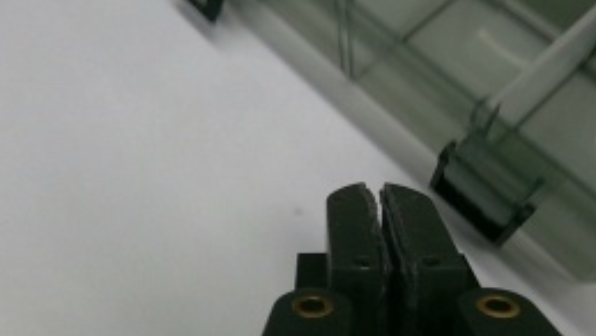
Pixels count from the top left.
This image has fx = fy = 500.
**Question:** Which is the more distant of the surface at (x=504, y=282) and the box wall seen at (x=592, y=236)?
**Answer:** Ranking the surface at (x=504, y=282) and the box wall seen at (x=592, y=236) by depth, the farther comes out as the surface at (x=504, y=282).

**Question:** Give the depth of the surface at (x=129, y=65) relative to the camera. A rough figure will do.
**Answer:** The depth at the surface at (x=129, y=65) is 7 inches.

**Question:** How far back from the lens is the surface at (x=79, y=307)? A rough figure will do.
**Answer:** From the look of it, the surface at (x=79, y=307) is 6 inches from the camera.

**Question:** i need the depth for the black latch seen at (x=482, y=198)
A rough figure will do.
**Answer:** The black latch seen at (x=482, y=198) is at a depth of 5 inches.

